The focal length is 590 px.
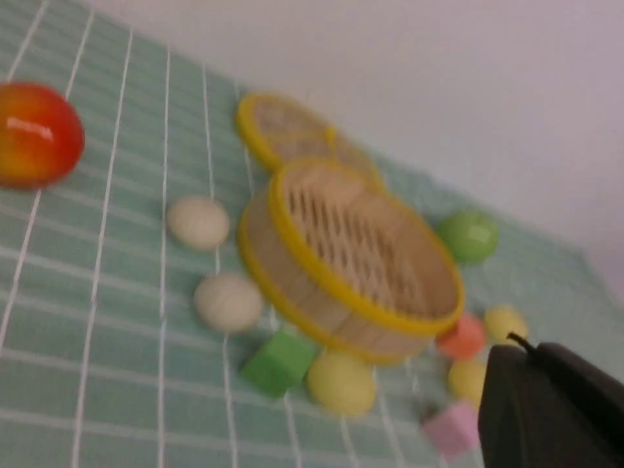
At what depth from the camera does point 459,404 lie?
1.555ft

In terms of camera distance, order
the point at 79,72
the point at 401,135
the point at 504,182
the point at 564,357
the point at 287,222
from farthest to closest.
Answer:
the point at 504,182 > the point at 401,135 > the point at 79,72 > the point at 287,222 > the point at 564,357

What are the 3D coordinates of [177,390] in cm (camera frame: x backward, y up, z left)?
(-37.0, -9.9, 8.6)

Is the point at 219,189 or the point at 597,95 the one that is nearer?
the point at 219,189

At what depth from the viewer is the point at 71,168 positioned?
16.06 inches

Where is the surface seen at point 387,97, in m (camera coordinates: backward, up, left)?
(-0.843, 0.194, -0.107)

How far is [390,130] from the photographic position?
2.907 ft

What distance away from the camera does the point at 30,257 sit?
0.375m

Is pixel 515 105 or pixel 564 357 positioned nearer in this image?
pixel 564 357

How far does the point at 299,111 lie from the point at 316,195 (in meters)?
0.197

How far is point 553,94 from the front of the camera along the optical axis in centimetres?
89.8

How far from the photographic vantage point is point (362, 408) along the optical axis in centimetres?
43.0

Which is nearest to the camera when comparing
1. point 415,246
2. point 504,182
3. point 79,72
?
point 79,72

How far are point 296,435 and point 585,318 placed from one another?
0.702 m

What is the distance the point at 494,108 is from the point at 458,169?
0.119 m

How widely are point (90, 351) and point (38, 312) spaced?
0.127ft

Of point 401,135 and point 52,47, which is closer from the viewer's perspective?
point 52,47

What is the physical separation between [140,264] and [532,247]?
794mm

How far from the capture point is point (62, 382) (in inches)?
12.92

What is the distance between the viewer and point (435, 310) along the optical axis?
567 millimetres

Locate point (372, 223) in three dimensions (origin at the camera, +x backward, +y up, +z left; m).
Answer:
(-0.647, 0.011, -0.066)

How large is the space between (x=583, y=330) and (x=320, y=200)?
52.5 centimetres

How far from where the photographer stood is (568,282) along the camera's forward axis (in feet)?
3.363
